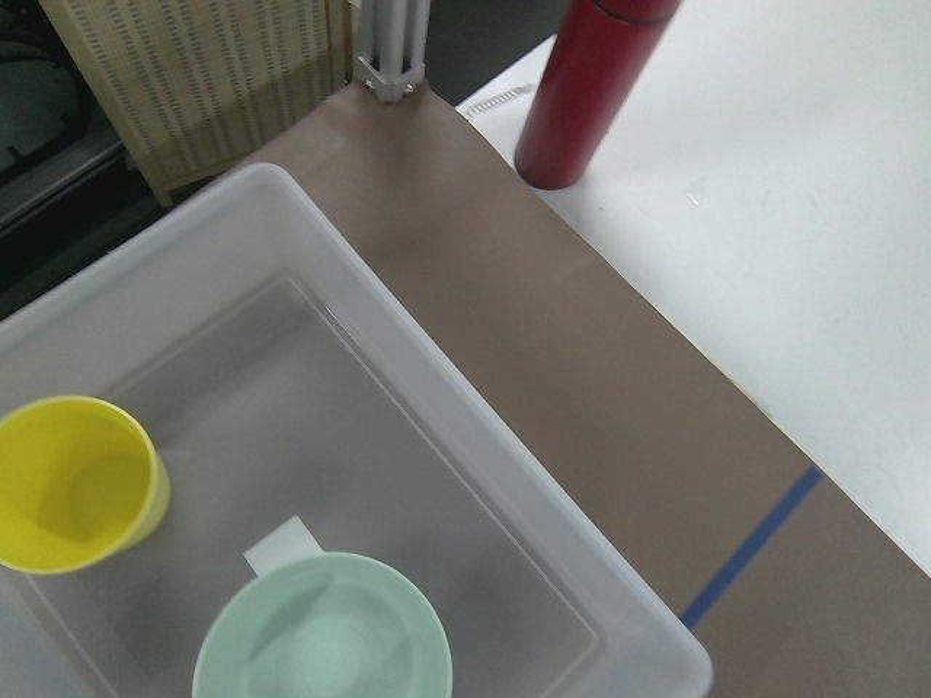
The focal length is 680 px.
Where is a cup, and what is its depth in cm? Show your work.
Position in the image: (335, 624)
Opposite edges: (216, 619), (438, 619)
Apparent span = 438 - 216 = 222 px
Actual span ≈ 10.8 cm
Distance = focal length · actual span / apparent span = 680 · 10.8 / 222 = 33.1 cm
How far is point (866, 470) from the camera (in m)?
0.54
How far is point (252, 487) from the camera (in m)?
0.38
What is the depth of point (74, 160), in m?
1.19
